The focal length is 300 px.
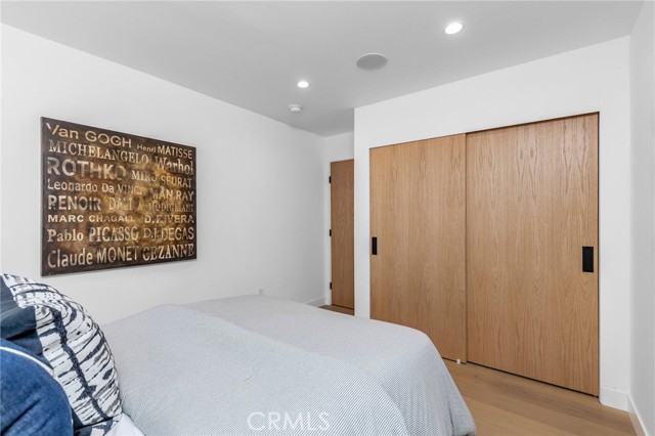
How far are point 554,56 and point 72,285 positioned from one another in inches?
152

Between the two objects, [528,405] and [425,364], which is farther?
[528,405]

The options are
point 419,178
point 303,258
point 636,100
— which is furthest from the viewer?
point 303,258

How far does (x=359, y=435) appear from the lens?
0.91 meters

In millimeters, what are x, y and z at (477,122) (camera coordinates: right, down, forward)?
(1296, -827, 2598)

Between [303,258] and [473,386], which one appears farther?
[303,258]

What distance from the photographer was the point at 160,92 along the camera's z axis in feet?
8.61

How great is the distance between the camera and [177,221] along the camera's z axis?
8.73 ft

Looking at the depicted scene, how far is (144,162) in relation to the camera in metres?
2.47

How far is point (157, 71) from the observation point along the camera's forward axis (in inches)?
98.0

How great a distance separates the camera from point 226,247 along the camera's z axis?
3.15 metres

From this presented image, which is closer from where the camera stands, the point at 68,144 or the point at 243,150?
the point at 68,144

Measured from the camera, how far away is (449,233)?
108 inches

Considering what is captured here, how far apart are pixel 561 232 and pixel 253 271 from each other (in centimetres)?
289

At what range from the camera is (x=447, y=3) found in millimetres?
1728

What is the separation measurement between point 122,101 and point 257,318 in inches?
80.3

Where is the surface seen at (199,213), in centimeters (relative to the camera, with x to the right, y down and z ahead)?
(-124, -4, 290)

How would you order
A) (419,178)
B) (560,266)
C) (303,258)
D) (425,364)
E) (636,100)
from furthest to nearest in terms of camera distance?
(303,258), (419,178), (560,266), (636,100), (425,364)

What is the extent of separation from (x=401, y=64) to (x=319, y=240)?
8.56ft

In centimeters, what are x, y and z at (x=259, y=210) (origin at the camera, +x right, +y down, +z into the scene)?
(-79, -9, 350)

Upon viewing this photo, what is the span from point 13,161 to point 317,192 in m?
3.09

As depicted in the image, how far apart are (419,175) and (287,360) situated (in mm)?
2271

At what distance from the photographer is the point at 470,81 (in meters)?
2.62
